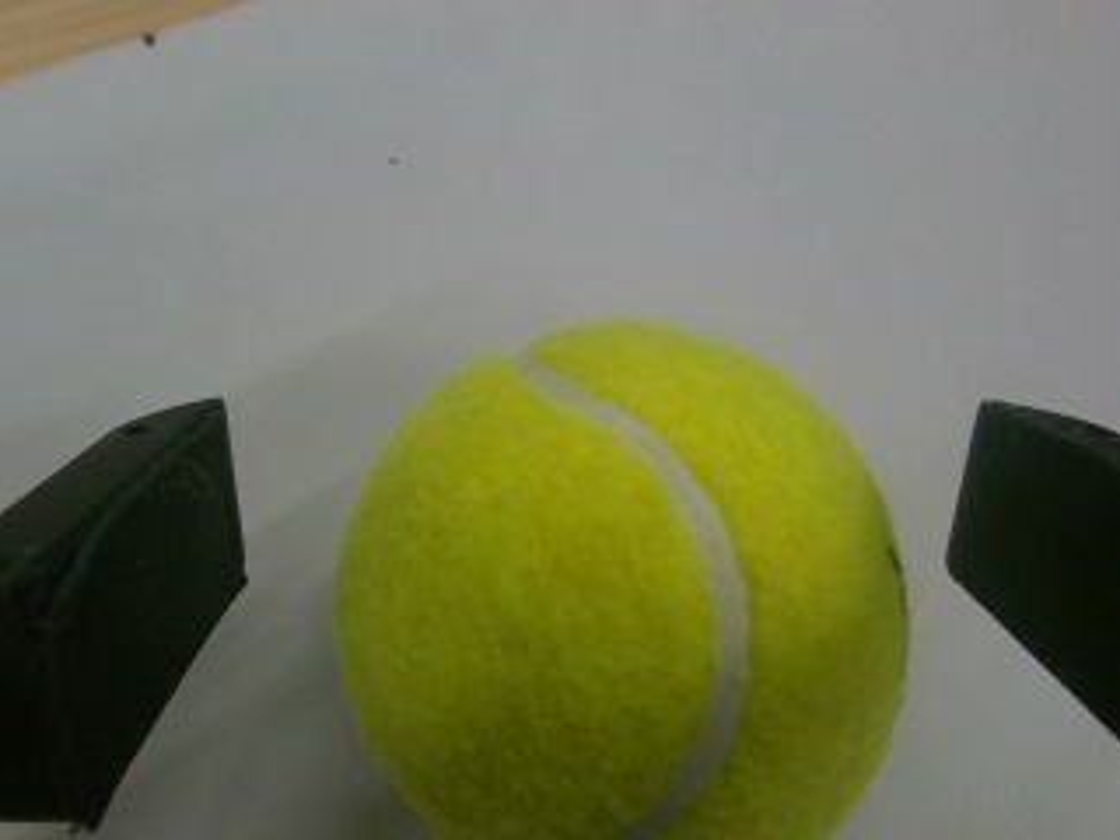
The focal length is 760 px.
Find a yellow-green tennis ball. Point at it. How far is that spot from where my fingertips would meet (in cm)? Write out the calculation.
Where the fingertips would meet: pixel (582, 433), depth ≈ 11.2 cm
Yellow-green tennis ball: pixel (621, 586), depth ≈ 6.6 cm
Forward = object depth - fingertip depth = 6.6 - 11.2 = -4.6 cm
Right of the fingertips ≈ -0.1 cm
Down from the fingertips ≈ 1.2 cm
Total distance = √(forward² + right² + down²) = √((-4.6)² + (-0.1)² + 1.2²) = 4.8 cm
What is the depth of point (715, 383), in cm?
7.6
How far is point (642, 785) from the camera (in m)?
0.065
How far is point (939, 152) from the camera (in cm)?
19.8
